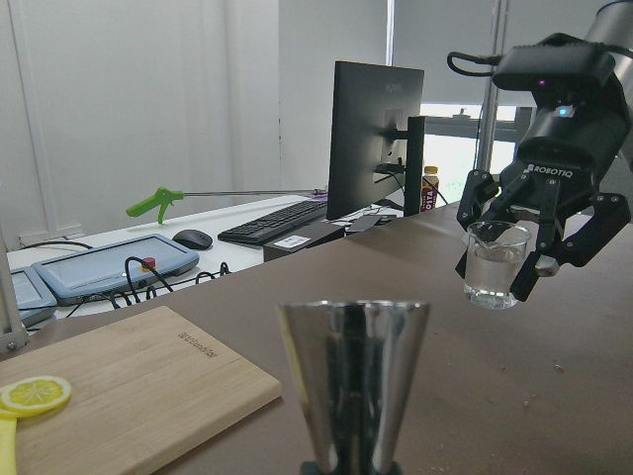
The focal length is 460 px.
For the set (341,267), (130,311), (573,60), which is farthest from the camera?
(341,267)

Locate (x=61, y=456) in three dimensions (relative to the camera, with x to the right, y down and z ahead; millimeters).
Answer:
(-205, 174, 367)

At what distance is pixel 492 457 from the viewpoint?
0.395m

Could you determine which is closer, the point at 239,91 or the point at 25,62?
the point at 25,62

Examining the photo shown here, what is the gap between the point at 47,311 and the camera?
2.667 feet

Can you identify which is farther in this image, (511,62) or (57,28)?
(57,28)

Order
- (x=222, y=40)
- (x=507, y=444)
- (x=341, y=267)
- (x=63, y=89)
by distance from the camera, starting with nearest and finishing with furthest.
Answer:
1. (x=507, y=444)
2. (x=341, y=267)
3. (x=63, y=89)
4. (x=222, y=40)

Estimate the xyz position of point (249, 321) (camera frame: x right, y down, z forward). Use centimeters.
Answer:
(-9.1, 10.9, 62.0)

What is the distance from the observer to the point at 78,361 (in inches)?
19.44

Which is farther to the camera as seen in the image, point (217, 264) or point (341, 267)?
point (217, 264)

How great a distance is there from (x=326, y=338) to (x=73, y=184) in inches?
104.02

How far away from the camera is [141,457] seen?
1.210 feet

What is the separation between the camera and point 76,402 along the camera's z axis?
0.431 m

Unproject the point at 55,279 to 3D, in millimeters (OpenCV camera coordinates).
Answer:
(-521, 79, 916)

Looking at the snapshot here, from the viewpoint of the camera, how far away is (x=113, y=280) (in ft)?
3.038

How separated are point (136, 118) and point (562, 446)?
2.627 m

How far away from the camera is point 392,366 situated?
110 millimetres

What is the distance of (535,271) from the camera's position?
1.160 ft

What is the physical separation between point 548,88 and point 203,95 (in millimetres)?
2555

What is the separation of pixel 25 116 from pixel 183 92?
0.872 metres

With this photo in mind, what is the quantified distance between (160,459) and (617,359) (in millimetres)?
509

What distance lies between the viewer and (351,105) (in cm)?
94.4

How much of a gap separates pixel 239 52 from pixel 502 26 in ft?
5.355
